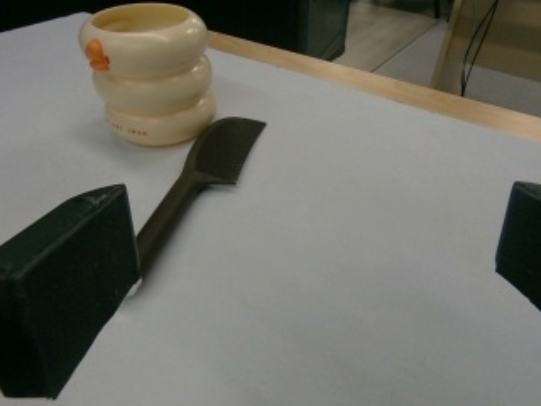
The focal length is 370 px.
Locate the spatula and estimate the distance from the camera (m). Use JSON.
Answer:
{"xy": [195, 180], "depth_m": 0.299}

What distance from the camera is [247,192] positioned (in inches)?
11.99

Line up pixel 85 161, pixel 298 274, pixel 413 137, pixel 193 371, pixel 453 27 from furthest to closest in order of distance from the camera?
pixel 453 27 → pixel 413 137 → pixel 85 161 → pixel 298 274 → pixel 193 371

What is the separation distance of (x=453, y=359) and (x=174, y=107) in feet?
0.933

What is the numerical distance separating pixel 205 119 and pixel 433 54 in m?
2.434

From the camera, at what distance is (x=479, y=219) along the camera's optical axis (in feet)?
0.904

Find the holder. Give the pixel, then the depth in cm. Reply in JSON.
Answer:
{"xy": [151, 76], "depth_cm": 30.6}

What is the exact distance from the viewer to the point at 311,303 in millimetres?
226

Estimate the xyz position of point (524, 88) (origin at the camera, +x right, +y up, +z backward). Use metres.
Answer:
(1.366, 0.613, -1.889)

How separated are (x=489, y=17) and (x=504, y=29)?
6.8 centimetres

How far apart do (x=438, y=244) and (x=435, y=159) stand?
10.7 centimetres

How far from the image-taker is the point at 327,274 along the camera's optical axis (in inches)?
9.53

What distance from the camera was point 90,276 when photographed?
73mm

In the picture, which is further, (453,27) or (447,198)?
(453,27)

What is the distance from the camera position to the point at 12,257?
0.198ft

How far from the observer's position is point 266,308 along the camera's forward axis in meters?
0.224

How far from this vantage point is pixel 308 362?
0.199 metres

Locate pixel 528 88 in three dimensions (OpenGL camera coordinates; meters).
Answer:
(1.386, 0.614, -1.889)

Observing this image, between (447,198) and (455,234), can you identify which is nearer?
(455,234)
